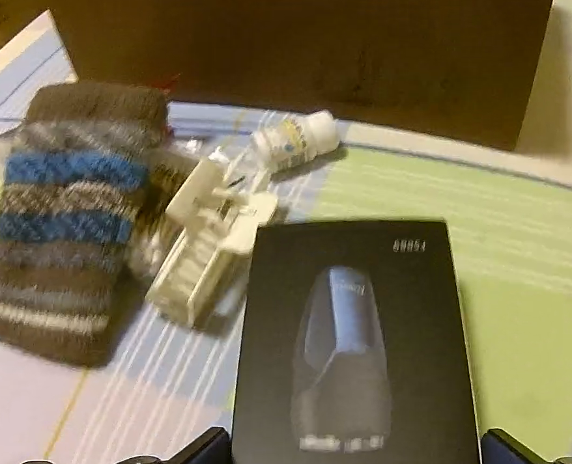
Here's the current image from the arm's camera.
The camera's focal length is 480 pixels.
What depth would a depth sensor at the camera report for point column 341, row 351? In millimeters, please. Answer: About 138 millimeters from the camera.
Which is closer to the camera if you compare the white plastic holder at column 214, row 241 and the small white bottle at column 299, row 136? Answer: It looks like the white plastic holder is nearer.
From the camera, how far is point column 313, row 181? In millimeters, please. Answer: Approximately 282 millimeters.
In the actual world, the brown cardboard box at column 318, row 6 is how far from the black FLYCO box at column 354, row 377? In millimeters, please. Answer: I'd say 207 millimeters.
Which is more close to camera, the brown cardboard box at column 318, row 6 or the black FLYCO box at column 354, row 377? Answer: The black FLYCO box.
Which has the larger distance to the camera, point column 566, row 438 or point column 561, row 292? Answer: Point column 561, row 292 is more distant.
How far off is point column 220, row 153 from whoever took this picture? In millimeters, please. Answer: Somewhere near 309 millimeters.
